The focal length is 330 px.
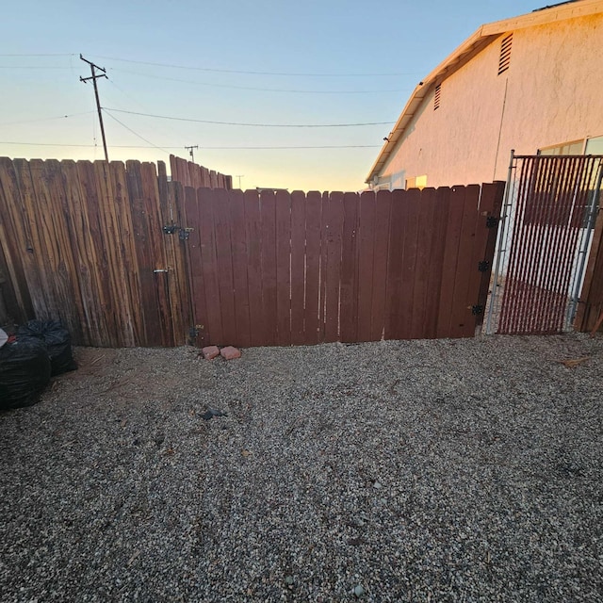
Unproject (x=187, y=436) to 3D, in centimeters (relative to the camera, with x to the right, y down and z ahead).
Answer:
(-85, 102, 250)

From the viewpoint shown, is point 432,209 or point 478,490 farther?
point 432,209

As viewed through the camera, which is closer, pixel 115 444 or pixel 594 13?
pixel 115 444

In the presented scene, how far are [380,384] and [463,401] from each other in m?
0.73

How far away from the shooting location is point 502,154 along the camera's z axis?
759 centimetres

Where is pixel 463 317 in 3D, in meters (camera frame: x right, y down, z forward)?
(2.02, 0.21, 4.16)

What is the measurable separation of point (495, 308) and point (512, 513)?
153 inches

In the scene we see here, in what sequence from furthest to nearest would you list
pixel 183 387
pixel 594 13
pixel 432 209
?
pixel 594 13 > pixel 432 209 > pixel 183 387

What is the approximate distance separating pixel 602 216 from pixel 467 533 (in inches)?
160

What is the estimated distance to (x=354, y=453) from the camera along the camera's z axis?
2301mm

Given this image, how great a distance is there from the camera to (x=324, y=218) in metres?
3.76

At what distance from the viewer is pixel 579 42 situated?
5391 mm

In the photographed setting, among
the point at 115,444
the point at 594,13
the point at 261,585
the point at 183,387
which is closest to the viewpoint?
the point at 261,585

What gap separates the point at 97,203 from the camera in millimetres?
3623

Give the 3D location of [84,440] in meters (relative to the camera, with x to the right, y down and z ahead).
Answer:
(-1.60, 1.02, 2.45)

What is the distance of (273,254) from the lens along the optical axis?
383 centimetres

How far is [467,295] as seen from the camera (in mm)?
4090

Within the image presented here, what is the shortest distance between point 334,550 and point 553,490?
140 cm

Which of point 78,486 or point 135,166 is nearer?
point 78,486

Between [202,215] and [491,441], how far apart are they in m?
3.41

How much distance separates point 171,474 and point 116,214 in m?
2.83

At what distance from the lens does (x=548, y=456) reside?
2273mm

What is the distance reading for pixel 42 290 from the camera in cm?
389
